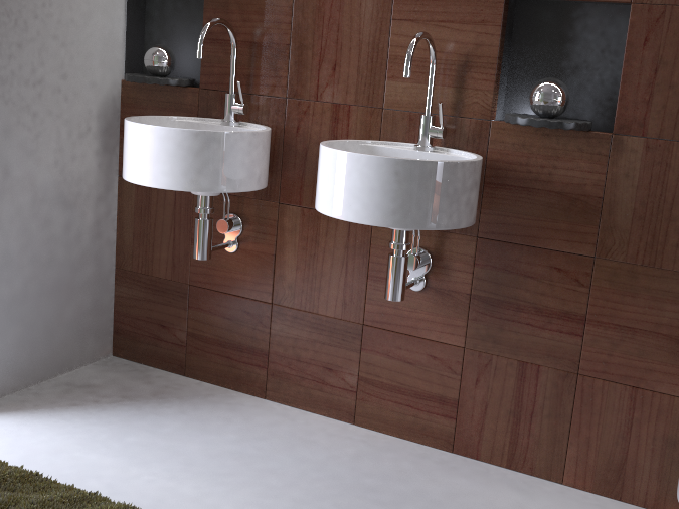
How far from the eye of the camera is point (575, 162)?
2281mm

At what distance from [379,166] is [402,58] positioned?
503mm

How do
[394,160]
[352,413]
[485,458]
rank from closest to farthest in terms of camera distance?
1. [394,160]
2. [485,458]
3. [352,413]

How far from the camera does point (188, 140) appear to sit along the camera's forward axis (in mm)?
2347

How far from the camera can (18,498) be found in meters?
1.13

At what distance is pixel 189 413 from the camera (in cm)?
269

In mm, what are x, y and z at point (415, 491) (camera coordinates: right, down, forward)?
(198, 615, 2332)

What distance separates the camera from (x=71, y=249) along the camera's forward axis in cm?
285

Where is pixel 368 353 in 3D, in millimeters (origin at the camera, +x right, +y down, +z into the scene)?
(86, 293, 2646)

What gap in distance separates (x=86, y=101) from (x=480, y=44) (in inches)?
49.1

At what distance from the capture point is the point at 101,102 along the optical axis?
2.84 meters

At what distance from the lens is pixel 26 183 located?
2.63m

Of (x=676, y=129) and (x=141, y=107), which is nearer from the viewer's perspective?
(x=676, y=129)

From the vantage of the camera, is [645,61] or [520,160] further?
[520,160]

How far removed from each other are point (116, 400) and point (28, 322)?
36 centimetres

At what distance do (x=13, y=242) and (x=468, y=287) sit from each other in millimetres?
1330

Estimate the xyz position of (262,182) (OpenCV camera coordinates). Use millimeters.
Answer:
(-219, -203, 2515)

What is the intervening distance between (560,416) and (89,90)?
5.64ft

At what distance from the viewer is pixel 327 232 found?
2.64 meters

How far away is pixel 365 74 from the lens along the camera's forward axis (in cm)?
251

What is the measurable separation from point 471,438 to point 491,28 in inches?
44.5

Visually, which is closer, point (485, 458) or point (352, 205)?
point (352, 205)

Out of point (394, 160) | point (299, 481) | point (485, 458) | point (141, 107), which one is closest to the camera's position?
point (394, 160)
